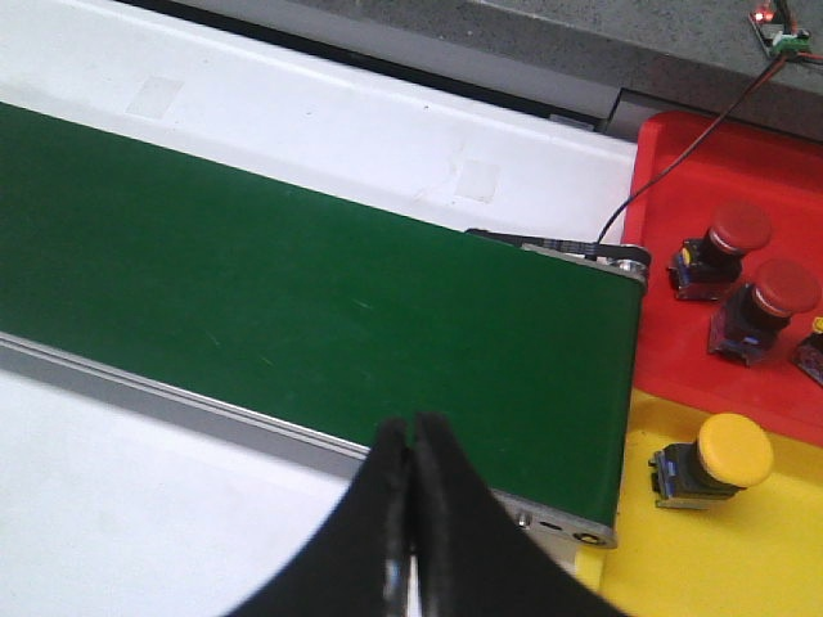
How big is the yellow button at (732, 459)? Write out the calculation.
Real span ≈ 3.6 cm
Edges: (725, 482), (745, 417)
Span in pixels = √((745 - 725)² + (482 - 417)²) = 68 px
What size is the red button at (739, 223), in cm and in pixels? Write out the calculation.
Real span ≈ 3.4 cm
Edges: (721, 206), (762, 246)
Span in pixels = √((762 - 721)² + (246 - 206)²) = 57 px
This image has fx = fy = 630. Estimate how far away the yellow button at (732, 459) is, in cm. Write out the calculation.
Distance from the camera = focal length · real span / span in pixels = 630 · 3.6 / 68 = 33.4 cm
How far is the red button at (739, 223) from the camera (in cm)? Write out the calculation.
Distance from the camera = focal length · real span / span in pixels = 630 · 3.4 / 57 = 37.6 cm
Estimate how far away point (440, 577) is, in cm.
6.7
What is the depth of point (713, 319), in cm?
43.8
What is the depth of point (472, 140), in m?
0.53
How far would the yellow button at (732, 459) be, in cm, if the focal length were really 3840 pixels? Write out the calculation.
Distance from the camera = focal length · real span / span in pixels = 3840 · 3.6 / 68 = 203.3 cm
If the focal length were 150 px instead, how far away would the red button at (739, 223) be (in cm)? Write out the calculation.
Distance from the camera = focal length · real span / span in pixels = 150 · 3.4 / 57 = 8.9 cm
